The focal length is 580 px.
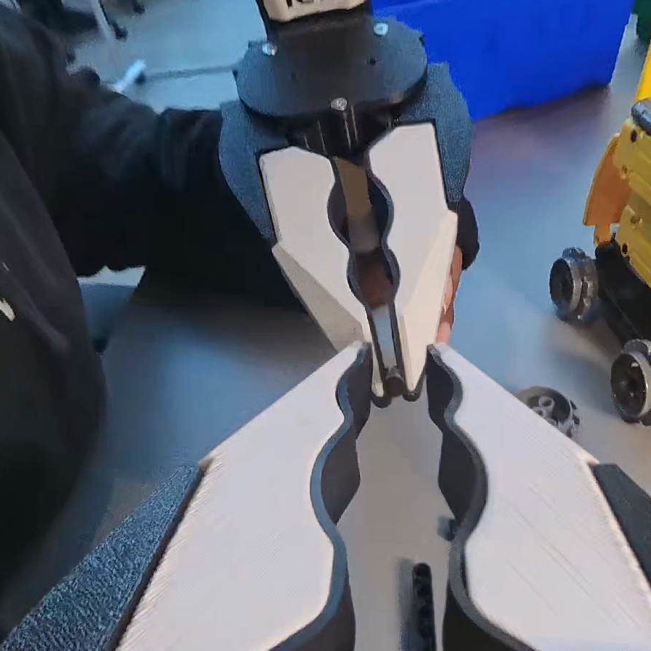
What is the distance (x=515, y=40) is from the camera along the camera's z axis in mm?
508

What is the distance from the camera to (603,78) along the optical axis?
0.556 metres

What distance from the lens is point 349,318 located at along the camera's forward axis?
0.182 m

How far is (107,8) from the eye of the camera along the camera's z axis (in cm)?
432.9

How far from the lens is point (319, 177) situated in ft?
0.703

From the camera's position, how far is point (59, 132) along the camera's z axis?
1.287ft

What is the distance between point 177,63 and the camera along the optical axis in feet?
10.958

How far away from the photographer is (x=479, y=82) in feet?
1.724

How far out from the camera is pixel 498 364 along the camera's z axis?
30.5 cm
